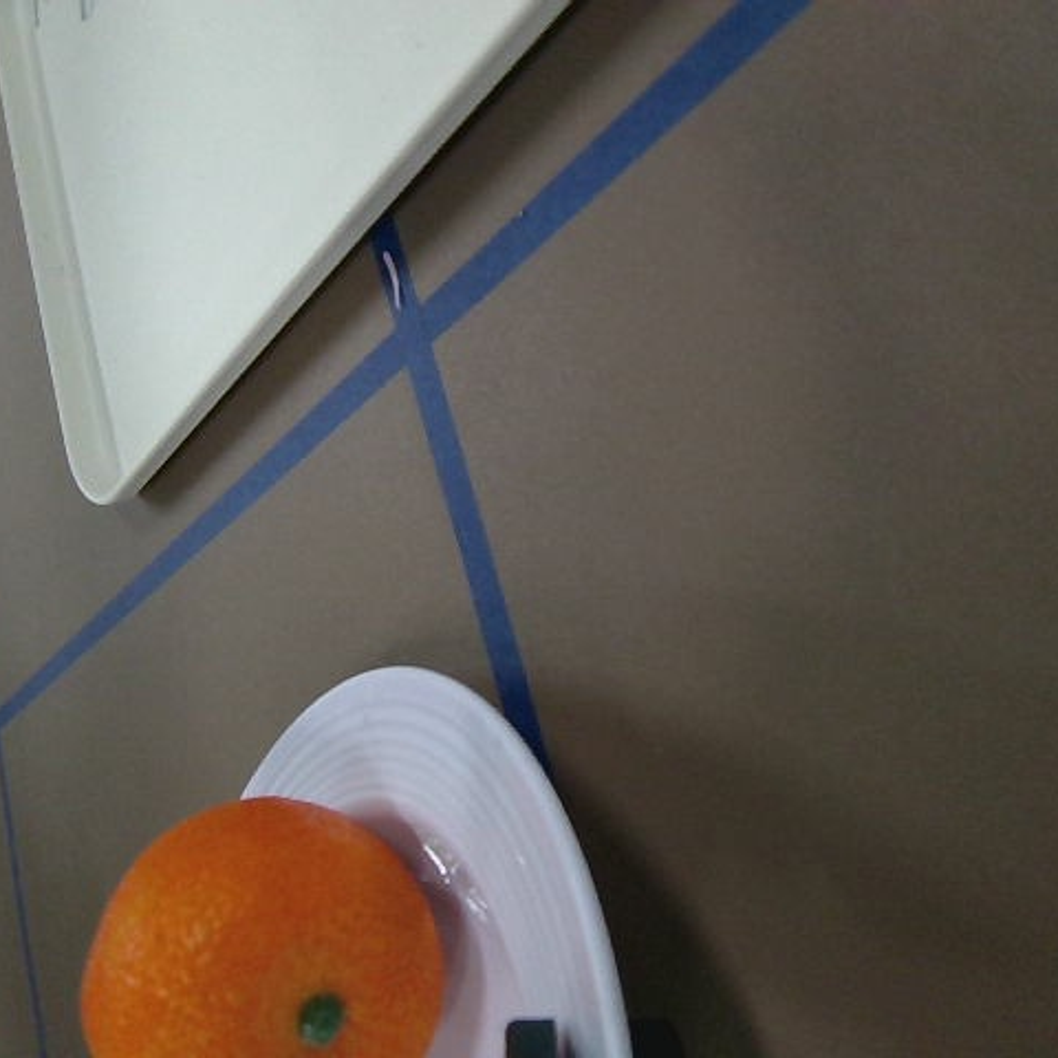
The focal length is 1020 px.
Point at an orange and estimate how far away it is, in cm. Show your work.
Location: (267, 931)
Edges: (100, 927), (433, 927)
Size in the image = 433 − 100 = 333 px
Actual size ≈ 6.2 cm
Depth = focal length × actual size ÷ size in the image = 1020 × 6.2 ÷ 333 = 19.0 cm
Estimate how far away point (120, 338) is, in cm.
37.1
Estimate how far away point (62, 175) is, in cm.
40.9
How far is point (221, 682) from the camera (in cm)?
32.8
